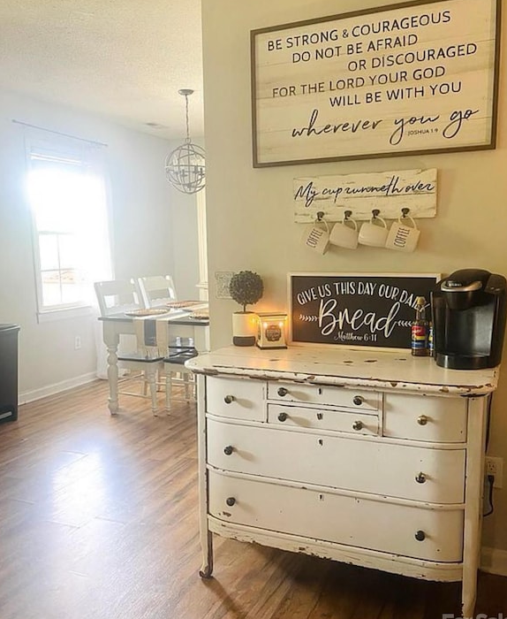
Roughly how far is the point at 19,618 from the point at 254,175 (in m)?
1.87

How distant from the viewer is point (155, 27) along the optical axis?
3151mm

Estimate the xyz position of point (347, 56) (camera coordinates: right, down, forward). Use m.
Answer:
(0.36, -0.96, 2.17)

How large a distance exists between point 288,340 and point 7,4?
2222mm

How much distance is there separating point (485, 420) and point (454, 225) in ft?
2.36

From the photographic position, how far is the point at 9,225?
4.45 m

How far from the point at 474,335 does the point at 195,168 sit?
11.1 ft

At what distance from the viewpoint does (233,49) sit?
237cm

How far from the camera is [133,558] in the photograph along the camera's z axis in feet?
7.45

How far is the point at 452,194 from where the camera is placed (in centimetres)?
208

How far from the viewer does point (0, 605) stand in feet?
6.49

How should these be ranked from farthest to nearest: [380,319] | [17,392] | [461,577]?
[17,392], [380,319], [461,577]

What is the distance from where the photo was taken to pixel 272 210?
2.38 metres

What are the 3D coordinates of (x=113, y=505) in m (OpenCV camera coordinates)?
(-0.69, 0.96, 2.75)

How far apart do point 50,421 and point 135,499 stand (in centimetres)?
160

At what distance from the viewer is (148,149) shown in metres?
6.12

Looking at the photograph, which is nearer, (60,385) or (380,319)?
(380,319)

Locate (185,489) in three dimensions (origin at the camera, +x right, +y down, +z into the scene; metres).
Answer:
(-0.35, 0.94, 2.93)

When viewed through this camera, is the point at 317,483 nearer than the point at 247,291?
Yes

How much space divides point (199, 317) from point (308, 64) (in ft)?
7.22

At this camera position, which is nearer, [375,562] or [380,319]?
[375,562]

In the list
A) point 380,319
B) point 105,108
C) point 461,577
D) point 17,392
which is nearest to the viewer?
point 461,577

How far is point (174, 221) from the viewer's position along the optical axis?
6573 millimetres
